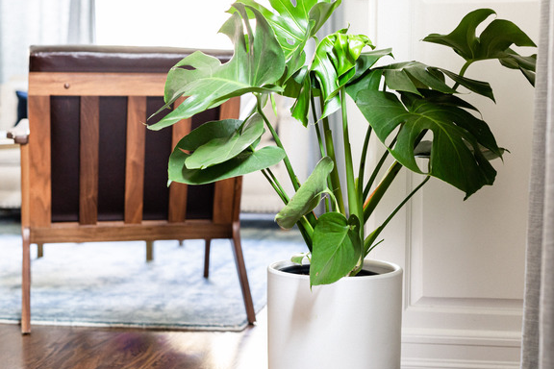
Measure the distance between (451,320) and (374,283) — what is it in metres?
0.35

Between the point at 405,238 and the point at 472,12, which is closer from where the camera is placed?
the point at 472,12

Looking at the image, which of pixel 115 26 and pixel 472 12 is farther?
pixel 115 26

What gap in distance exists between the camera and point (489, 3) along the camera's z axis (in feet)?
5.00

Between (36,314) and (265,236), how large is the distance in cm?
185

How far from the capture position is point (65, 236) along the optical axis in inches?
79.7

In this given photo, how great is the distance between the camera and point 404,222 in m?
1.57

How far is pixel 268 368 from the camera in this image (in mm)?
1369

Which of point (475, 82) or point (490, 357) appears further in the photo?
point (490, 357)

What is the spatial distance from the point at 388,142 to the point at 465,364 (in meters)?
0.50

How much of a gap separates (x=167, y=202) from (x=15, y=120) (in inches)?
104

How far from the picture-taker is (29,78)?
194 centimetres

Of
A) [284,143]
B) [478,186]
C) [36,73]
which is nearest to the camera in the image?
[478,186]

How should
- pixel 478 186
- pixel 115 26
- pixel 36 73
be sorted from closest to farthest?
pixel 478 186 → pixel 36 73 → pixel 115 26

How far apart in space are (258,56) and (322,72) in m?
0.12

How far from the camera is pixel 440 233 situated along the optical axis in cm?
155

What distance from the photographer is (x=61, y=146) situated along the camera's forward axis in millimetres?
2003

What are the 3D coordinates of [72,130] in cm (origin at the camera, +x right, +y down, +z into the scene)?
(-57, -15, 200)

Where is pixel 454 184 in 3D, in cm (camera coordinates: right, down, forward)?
(29, 0, 120)

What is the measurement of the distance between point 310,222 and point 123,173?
87 cm

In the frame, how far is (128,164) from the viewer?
80.2 inches

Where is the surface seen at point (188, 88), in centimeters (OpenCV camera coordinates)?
(-14, -15, 116)

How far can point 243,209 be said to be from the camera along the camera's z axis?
390 cm
